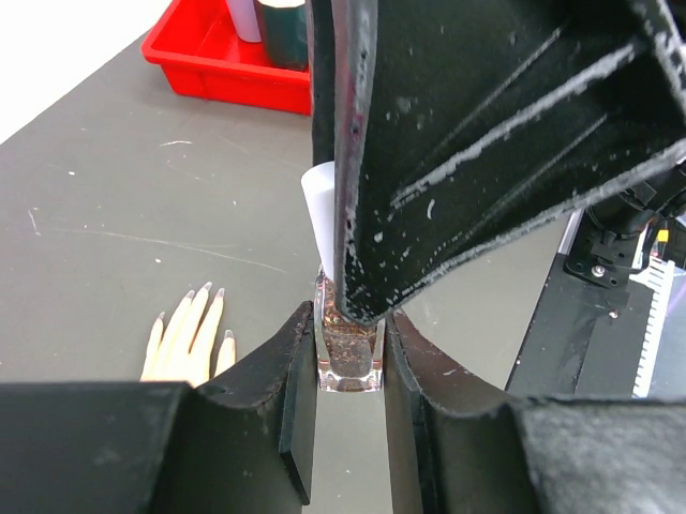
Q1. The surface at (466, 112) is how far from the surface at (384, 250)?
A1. 0.031 m

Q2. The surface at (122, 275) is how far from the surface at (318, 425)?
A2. 0.277 m

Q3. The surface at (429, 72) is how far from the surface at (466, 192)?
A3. 0.024 m

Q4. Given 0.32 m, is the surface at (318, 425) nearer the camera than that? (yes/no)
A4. no

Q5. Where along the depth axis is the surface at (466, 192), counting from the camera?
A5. 0.082 m

